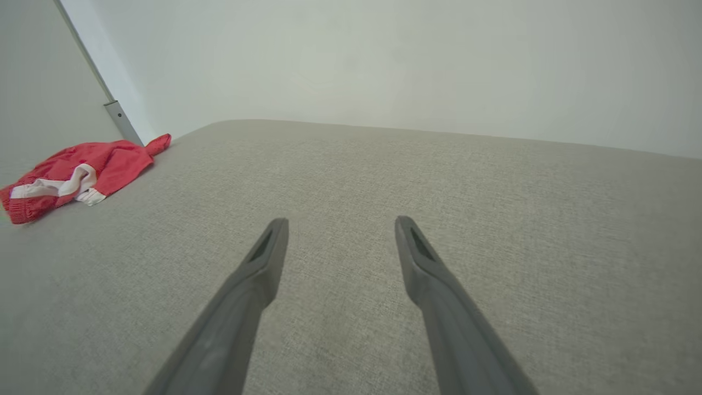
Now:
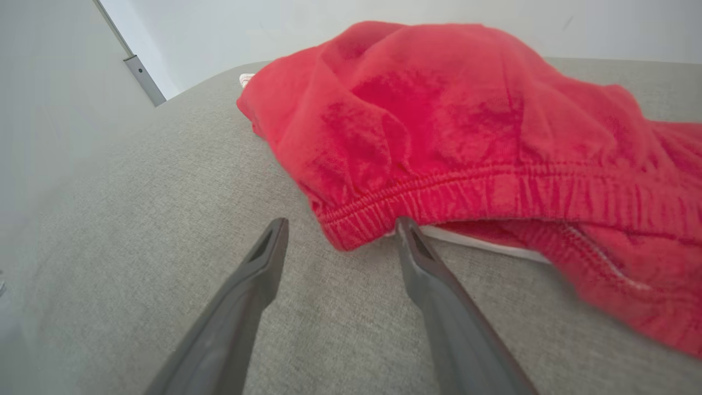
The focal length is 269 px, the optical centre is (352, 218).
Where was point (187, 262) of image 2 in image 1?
[178, 308]
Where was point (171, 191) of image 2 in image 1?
[161, 244]
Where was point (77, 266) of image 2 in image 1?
[65, 311]
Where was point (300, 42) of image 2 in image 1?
[278, 105]
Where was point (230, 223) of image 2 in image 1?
[216, 275]
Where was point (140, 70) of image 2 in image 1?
[119, 115]
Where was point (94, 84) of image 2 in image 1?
[71, 126]
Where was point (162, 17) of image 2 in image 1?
[148, 71]
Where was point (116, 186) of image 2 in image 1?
[104, 237]
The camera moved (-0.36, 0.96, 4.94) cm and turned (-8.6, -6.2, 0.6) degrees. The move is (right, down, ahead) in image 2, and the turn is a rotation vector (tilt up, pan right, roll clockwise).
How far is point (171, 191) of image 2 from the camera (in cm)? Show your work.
Same point in image 1: (161, 244)
Lens distortion: small
Corrected for the turn = (161, 244) rotated by (8.6, 6.2, -0.6) degrees = (202, 205)
Parallax in x = 202 − 171 = 31 px
Pixels from centre = 202 − 352 = -150 px
Depth = (focal length × move right − pixels from centre × move ahead) / parallax = (269 × (-0.36) − (-150) × 4.94) / 31 = (-96.84 − (-741)) / 31 = 644.16 / 31 = 20.8 cm
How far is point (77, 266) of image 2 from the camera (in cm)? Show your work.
Same point in image 1: (65, 311)
Lens distortion: too large to triangulate
Depth by eye ≈ 19.8 cm
